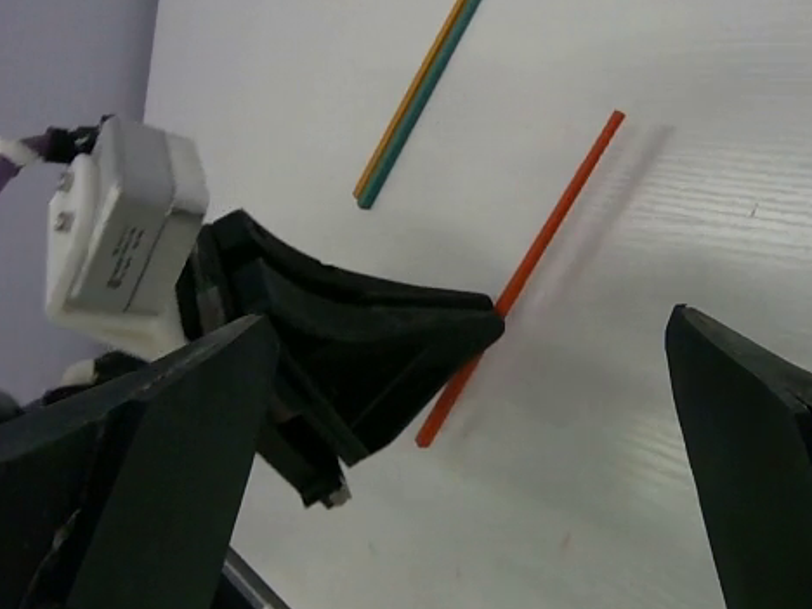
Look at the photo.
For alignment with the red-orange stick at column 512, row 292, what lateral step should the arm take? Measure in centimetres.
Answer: Right: 1.4 centimetres
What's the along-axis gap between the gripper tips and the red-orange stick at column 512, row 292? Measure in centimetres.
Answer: Roughly 10.1 centimetres
